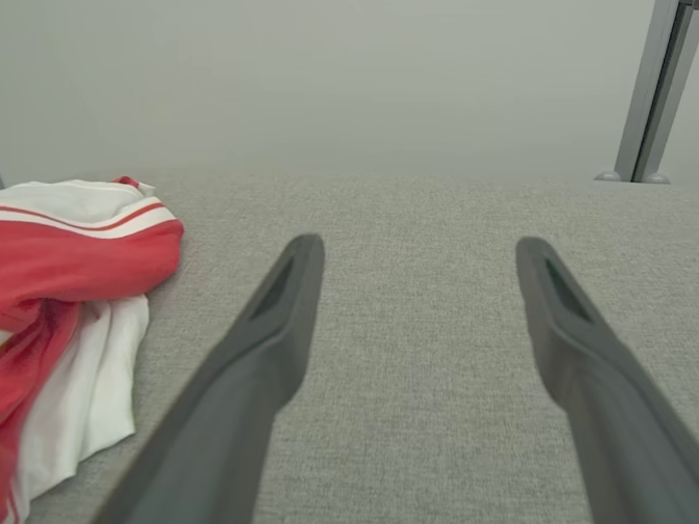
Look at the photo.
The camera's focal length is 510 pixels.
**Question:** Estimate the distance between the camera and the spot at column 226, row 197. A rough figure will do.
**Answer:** About 414 mm.

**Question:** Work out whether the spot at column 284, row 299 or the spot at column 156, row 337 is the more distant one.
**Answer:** The spot at column 156, row 337.

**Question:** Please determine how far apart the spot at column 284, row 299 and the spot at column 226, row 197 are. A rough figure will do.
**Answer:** About 341 mm.

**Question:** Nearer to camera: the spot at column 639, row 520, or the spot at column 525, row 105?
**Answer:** The spot at column 639, row 520.

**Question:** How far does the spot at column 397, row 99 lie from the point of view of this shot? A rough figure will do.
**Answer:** About 688 mm.

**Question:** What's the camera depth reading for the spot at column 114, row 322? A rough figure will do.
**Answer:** About 278 mm.

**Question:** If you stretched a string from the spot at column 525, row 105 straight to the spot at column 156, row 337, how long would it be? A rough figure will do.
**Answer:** About 560 mm.

